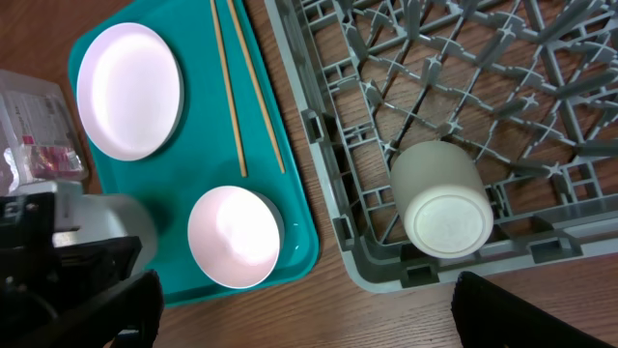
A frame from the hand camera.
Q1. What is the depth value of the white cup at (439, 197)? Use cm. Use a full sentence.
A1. The white cup at (439, 197) is at a depth of 20 centimetres.

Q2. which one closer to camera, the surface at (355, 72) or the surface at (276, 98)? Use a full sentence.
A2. Of the surface at (355, 72) and the surface at (276, 98), the one in front from the camera's view is the surface at (355, 72).

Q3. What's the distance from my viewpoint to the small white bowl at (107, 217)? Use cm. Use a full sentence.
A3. From the lens, the small white bowl at (107, 217) is about 34 centimetres away.

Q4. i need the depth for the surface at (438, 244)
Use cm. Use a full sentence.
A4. Along the camera's viewing axis, the surface at (438, 244) is 21 centimetres out.

